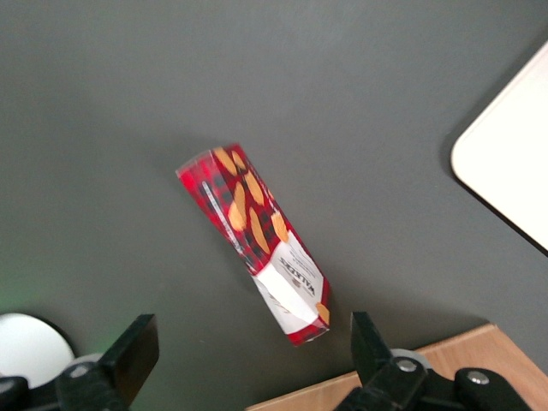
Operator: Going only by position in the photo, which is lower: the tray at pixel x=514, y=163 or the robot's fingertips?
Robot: the robot's fingertips
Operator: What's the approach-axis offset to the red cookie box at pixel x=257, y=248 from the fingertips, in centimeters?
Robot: 15.3 cm
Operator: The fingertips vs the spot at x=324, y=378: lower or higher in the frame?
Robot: higher
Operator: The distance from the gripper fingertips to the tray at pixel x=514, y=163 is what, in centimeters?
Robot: 35.1 cm
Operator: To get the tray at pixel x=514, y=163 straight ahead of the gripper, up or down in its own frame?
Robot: up
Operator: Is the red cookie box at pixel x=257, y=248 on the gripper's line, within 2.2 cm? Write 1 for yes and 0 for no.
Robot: 1
